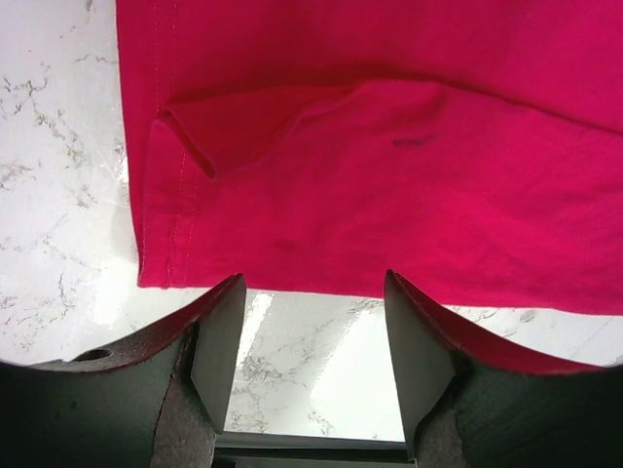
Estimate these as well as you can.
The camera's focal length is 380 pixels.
* **camera depth of the surface at (434, 80):** 17.1 centimeters.
* **distant one of the surface at (550, 233), the surface at (309, 138):** The surface at (550, 233).
* **sensor-to-surface at (517, 54) distance:** 17.1 centimeters.
* **closest between the surface at (99, 46) and the surface at (444, 193):** The surface at (99, 46).
* **camera depth of the surface at (242, 168):** 17.3 centimeters.
* **straight-line distance the surface at (99, 46) to the surface at (517, 54):** 17.6 centimeters.
* **est. distance the surface at (550, 233) to the surface at (444, 193):** 8.4 centimeters.
